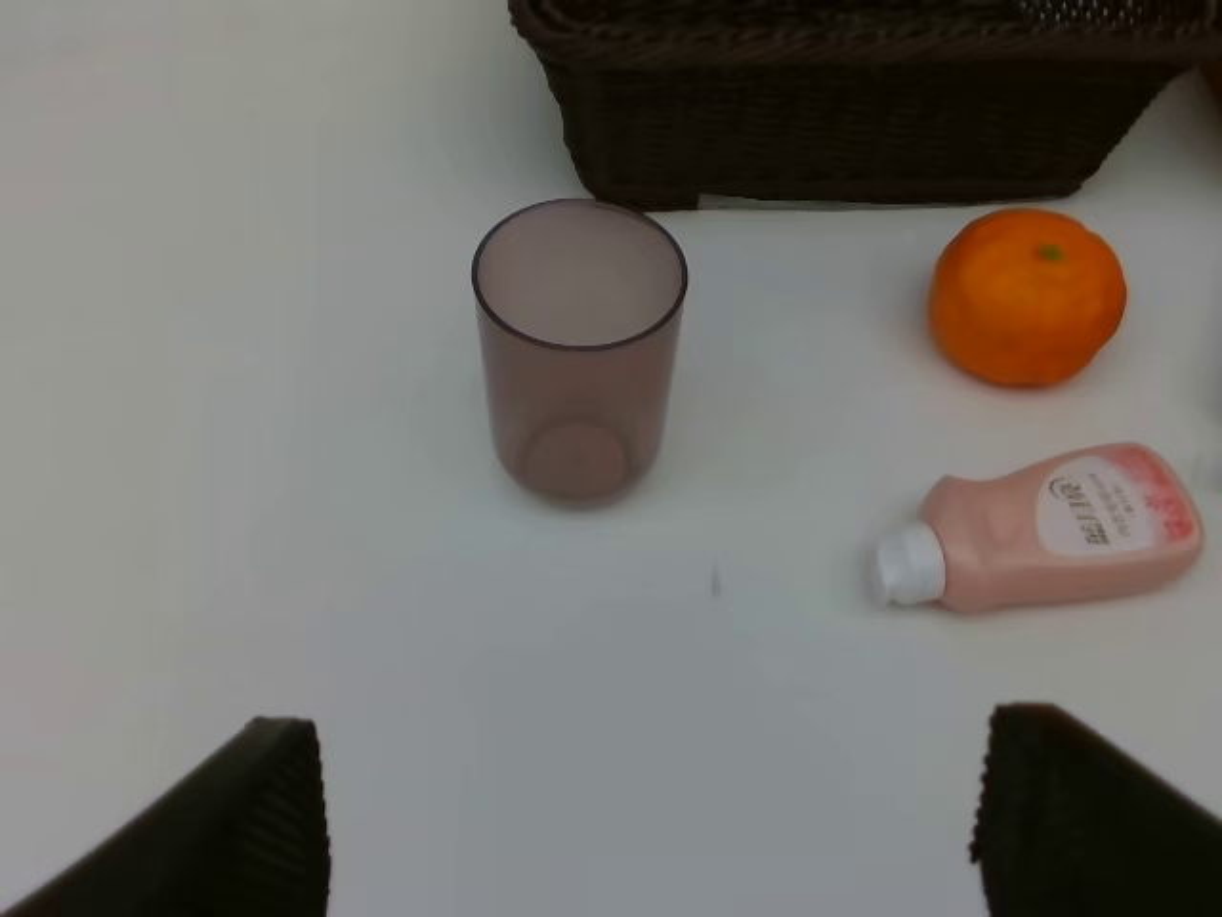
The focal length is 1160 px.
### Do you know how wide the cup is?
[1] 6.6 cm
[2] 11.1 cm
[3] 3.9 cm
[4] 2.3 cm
[1] 6.6 cm

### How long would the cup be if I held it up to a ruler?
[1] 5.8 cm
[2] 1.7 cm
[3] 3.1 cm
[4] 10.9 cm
[4] 10.9 cm

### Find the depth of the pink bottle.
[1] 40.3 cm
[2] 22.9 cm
[1] 40.3 cm

